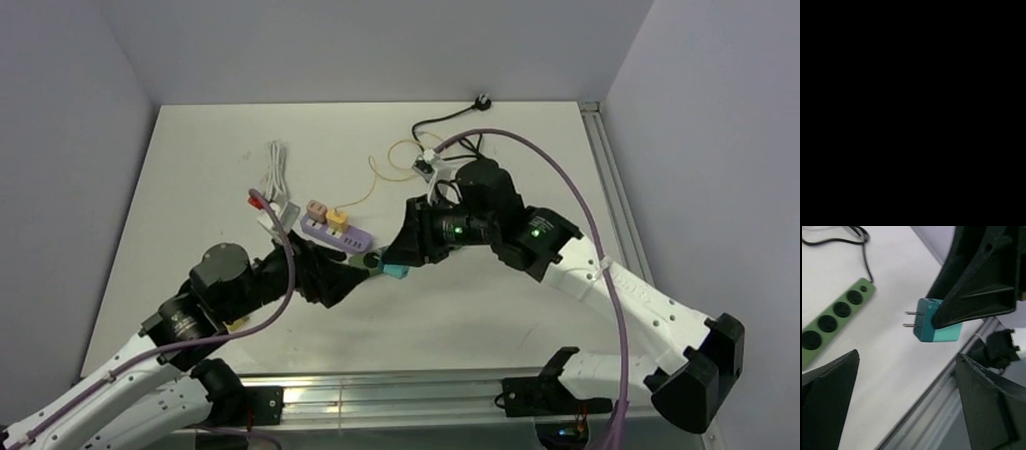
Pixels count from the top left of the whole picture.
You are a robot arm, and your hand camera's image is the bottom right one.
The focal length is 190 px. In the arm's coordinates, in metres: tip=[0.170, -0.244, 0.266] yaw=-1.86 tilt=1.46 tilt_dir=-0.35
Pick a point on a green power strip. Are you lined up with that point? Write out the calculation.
Green power strip: pixel (827, 331)
Where the gripper would land, going straight down: (832, 408)
Gap right in the picture: about -0.046 m
Gap up in the picture: about 0.126 m
Picture right, in the arm's axes = (cos(yaw), sin(yaw)) = (cos(-1.86), sin(-1.86)) = (-0.285, -0.958)
Picture up, in the arm's axes = (-sin(yaw), cos(yaw)) = (0.958, -0.285)
Move = gap right * picture right + gap up * picture up = -0.046 * (-0.285, -0.958) + 0.126 * (0.958, -0.285) = (0.134, 0.008) m
Goal = tip + move = (0.170, -0.244) + (0.134, 0.008) = (0.304, -0.236) m
Length of the move = sqrt(0.134^2 + 0.008^2) = 0.134 m
Lined up (within 0.02 m)? 0.134 >= 0.02, so no
